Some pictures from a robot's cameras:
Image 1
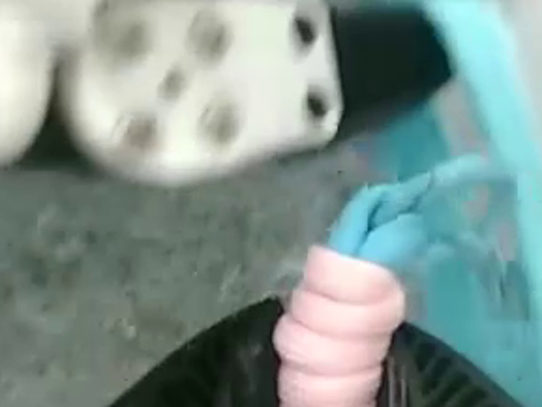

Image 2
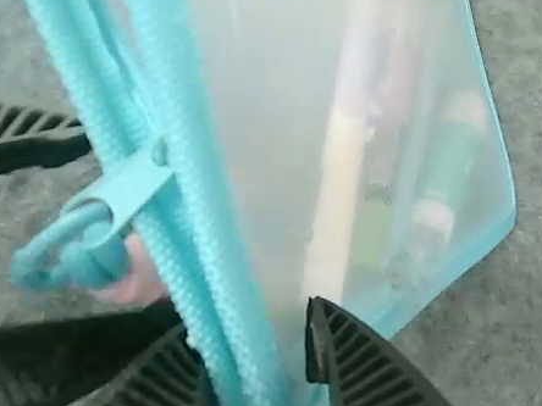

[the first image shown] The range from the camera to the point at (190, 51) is 9.5 centimeters.
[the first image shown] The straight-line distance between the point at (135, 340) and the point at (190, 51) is 14.3 centimeters.
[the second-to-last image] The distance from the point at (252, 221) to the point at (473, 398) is 13.4 centimeters.
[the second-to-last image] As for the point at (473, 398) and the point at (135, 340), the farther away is the point at (135, 340).
